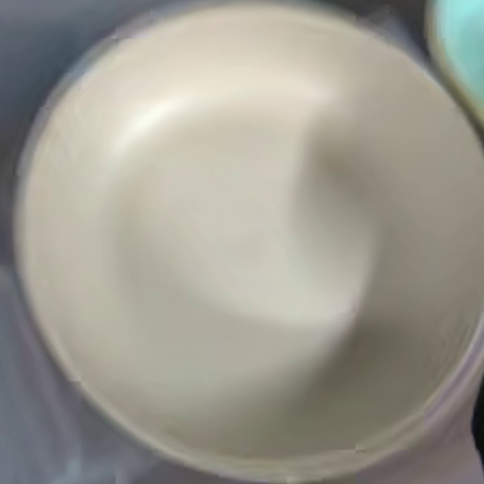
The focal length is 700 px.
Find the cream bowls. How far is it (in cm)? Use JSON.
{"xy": [268, 236], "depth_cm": 34.0}
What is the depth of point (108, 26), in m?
0.326
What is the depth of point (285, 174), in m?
0.350
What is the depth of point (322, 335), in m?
0.319
